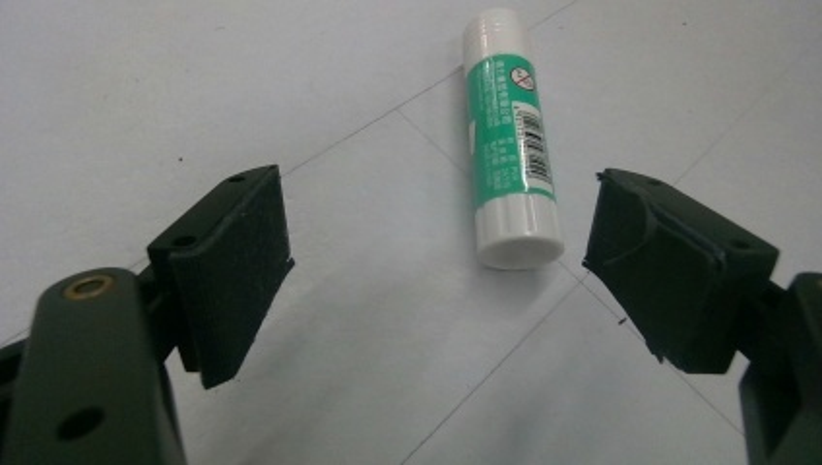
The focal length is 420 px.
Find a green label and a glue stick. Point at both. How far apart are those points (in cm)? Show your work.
Green label: at (508, 150), depth ≈ 12.8 cm
Glue stick: at (514, 196), depth ≈ 12.1 cm
Gap in the image plane ≈ 1.5 cm
Depth gap = 12.8 − 12.1 = 0.7 cm
Straight-line distance = √(gap in the image plane² + depth gap²) = √(1.5² + 0.7²) = 1.7 cm
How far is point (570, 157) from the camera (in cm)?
15.9
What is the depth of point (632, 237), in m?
0.087
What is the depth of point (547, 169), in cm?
12.9
